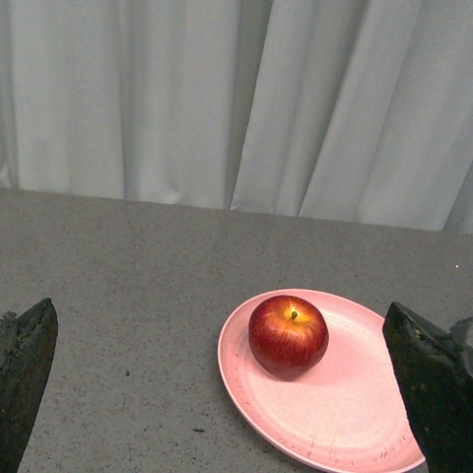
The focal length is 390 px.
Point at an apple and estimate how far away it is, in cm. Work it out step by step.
Position in the image: (287, 325)
Opposite edges: (262, 301), (311, 367)
Size in pixels = √((311 − 262)² + (367 − 301)²) = 82 px
True size ≈ 7.9 cm
Distance from the camera = focal length × true size / size in pixels = 390 × 7.9 / 82 = 37.6 cm
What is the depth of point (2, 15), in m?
0.604
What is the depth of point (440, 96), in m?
0.585
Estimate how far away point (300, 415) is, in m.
0.379
